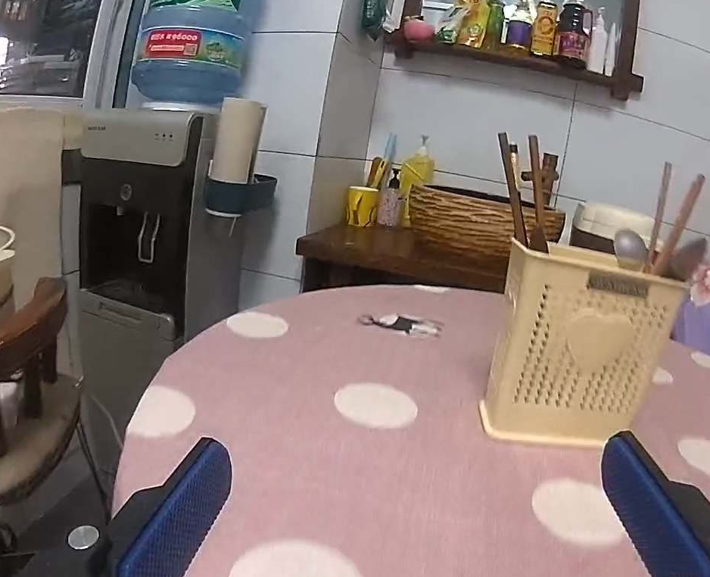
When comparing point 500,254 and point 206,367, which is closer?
point 206,367

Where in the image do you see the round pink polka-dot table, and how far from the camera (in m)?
(415,518), 0.257 m

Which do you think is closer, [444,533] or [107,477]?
[444,533]

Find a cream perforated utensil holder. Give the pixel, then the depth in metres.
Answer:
(578, 347), 0.316 metres

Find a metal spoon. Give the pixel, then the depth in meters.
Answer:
(631,248), 0.356 meters

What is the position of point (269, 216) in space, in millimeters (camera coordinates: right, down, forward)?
(-211, -173, 1110)

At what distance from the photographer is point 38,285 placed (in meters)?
0.499

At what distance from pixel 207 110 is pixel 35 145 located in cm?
39.4

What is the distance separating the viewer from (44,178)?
2.714 feet

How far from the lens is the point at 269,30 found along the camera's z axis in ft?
3.263

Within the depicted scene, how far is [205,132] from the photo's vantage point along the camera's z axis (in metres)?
0.846

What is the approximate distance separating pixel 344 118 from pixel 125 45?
62.0cm

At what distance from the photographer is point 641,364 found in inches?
12.36

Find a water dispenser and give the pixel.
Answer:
(151, 207)

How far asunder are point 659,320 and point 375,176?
111.8cm

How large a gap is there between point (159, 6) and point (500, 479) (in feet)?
3.403

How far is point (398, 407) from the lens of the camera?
1.270ft

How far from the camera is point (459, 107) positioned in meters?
1.293

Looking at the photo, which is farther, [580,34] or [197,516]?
[580,34]

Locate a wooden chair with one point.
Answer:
[7,373]

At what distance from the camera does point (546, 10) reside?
3.503 feet

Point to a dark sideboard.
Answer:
(400, 244)

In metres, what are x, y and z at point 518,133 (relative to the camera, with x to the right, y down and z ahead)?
(0.471, -0.464, 1.261)
